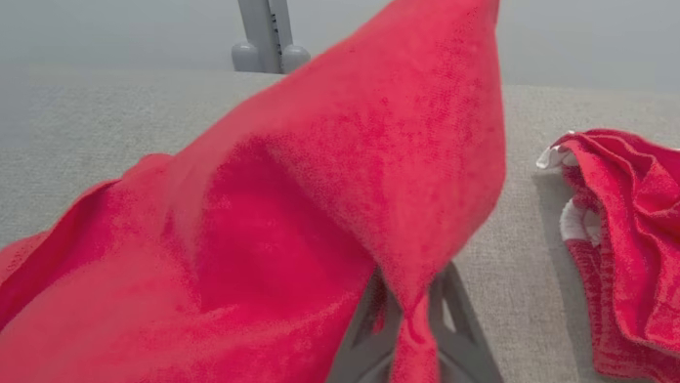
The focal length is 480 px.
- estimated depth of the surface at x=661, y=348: 138 millimetres
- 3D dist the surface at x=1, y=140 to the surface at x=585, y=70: 643 millimetres
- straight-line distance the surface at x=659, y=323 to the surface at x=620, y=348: 24 millimetres
